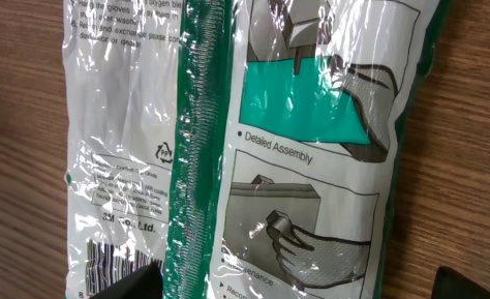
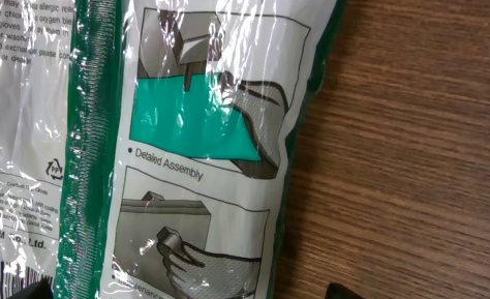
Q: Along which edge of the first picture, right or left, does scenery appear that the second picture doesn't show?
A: Left
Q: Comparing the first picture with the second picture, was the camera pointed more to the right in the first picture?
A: No
